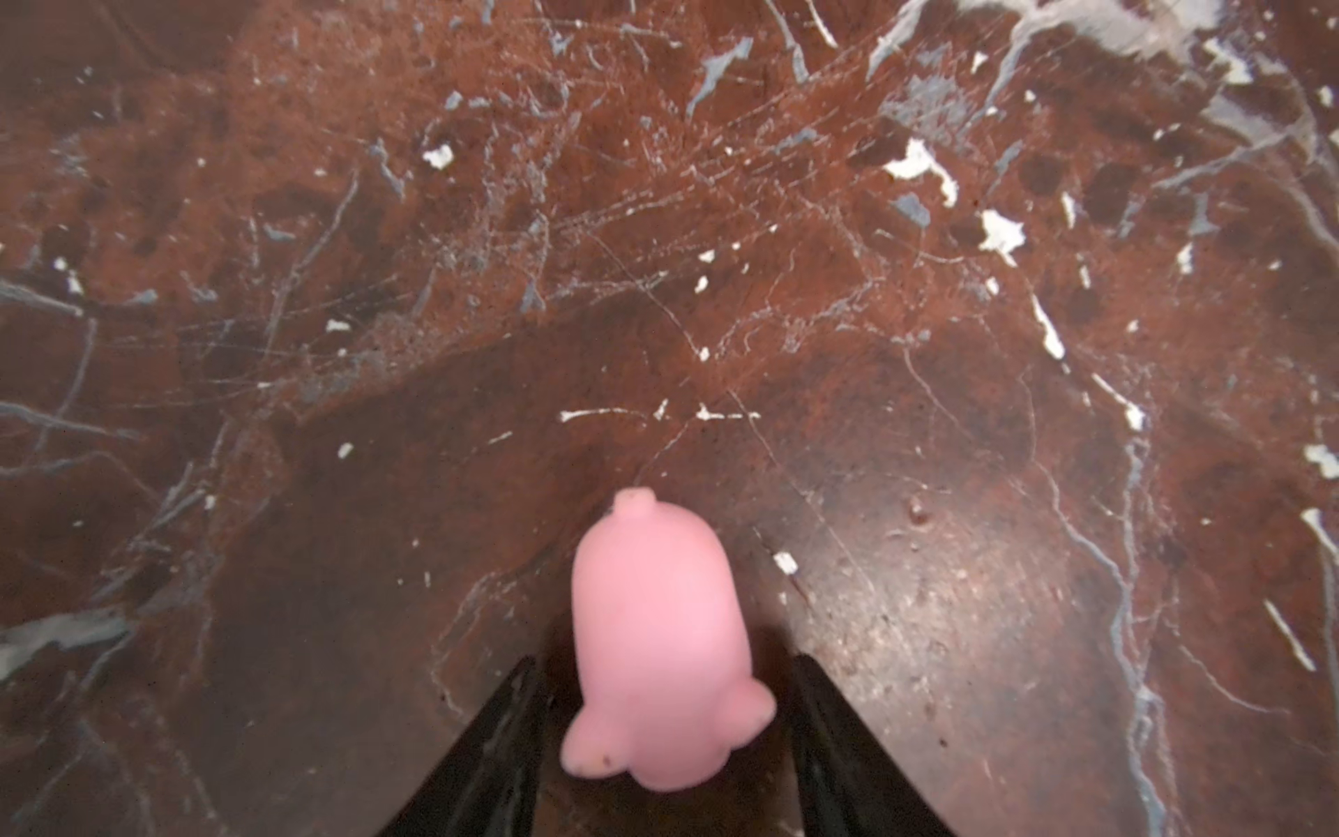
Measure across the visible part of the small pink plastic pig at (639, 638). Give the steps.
Actual span ≈ 3.0 cm
Opposite edges: (575, 634), (748, 646)
Apparent span = √((748 - 575)² + (646 - 634)²) = 173 px
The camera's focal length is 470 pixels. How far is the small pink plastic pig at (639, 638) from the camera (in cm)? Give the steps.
Depth = focal length · actual span / apparent span = 470 · 3.0 / 173 = 8.2 cm
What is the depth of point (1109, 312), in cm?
10.3
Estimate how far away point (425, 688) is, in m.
0.10
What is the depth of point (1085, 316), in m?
0.10
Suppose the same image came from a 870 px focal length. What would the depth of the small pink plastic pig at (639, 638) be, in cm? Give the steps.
Depth = focal length · actual span / apparent span = 870 · 3.0 / 173 = 15.1 cm
